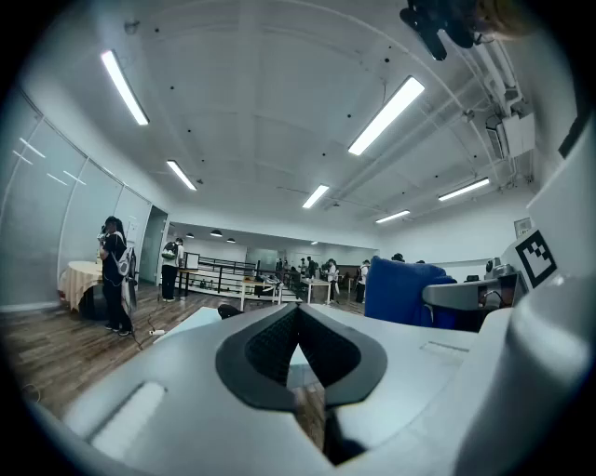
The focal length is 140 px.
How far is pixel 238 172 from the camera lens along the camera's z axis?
3690mm

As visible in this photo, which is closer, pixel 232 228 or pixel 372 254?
pixel 232 228

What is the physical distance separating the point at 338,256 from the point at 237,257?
14.608 feet

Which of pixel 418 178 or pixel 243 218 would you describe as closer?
pixel 418 178

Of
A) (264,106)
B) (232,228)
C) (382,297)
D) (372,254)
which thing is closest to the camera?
(382,297)

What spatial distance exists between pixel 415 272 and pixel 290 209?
4836 millimetres

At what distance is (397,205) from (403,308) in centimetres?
509.0

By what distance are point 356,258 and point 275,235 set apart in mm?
3915

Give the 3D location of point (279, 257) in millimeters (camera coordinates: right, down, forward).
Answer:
(-710, 1024, 6003)

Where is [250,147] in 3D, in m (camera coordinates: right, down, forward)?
(-1.040, -1.953, 2.797)

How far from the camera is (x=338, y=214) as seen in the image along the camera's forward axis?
5.353m

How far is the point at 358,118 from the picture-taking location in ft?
5.999

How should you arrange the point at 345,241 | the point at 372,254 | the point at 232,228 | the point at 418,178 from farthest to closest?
the point at 372,254, the point at 345,241, the point at 232,228, the point at 418,178

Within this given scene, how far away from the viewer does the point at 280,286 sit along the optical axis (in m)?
3.294

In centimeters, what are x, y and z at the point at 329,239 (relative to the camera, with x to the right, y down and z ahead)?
(121.9, 21.6, 509.5)

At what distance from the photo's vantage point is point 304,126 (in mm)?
2207

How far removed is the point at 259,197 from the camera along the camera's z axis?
15.315 feet

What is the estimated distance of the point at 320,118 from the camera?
198.8 centimetres

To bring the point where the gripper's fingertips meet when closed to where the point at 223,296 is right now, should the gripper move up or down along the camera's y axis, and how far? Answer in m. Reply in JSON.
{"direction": "down", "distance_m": 1.888}

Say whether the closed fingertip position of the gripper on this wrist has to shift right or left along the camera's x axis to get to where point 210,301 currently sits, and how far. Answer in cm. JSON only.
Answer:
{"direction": "left", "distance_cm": 224.7}

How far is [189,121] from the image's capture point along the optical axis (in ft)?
6.349

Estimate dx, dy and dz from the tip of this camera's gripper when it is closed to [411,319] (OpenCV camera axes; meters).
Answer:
(0.142, 0.059, 0.026)

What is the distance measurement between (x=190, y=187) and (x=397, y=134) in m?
4.523

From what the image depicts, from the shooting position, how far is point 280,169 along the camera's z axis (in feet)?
11.374

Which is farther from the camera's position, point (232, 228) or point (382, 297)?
point (232, 228)

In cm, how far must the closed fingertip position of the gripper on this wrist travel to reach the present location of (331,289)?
484.9

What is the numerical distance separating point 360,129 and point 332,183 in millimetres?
1789
